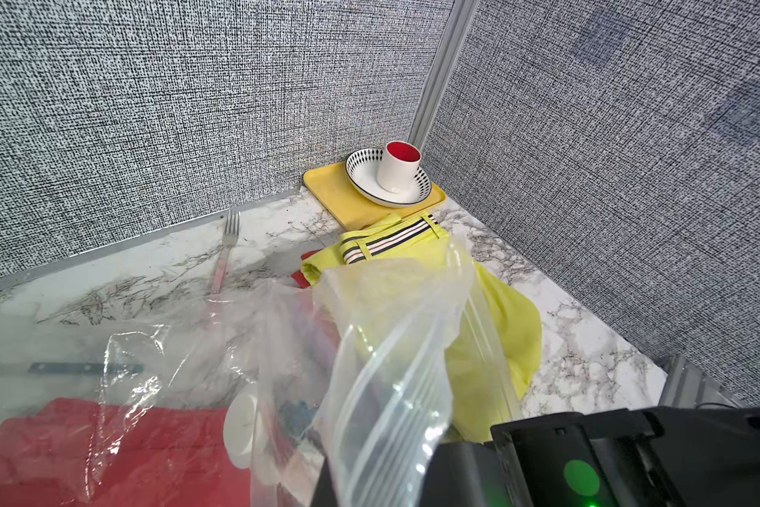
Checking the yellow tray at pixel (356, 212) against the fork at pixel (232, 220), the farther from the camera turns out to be the yellow tray.
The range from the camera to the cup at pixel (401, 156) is 684 mm.
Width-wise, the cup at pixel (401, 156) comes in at 81 mm.
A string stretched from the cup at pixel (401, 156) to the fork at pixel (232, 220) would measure 393 mm.
